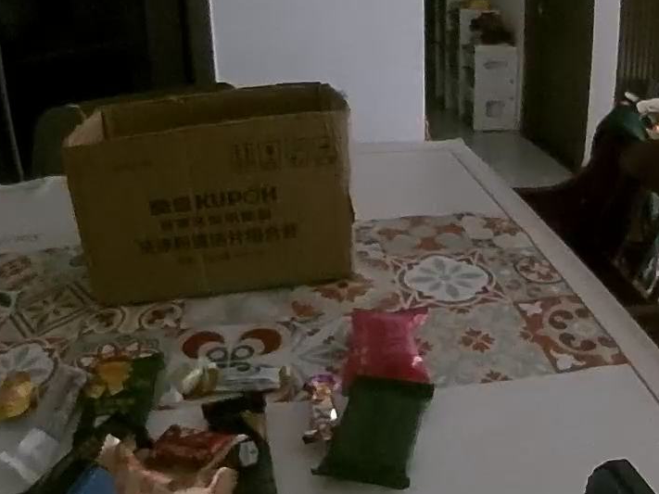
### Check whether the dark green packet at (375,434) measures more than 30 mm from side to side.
yes

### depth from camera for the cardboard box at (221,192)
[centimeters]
roughly 43.0 cm

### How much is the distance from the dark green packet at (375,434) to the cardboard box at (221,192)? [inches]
roughly 8.9 in

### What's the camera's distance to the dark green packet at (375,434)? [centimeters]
roughly 31.6 cm

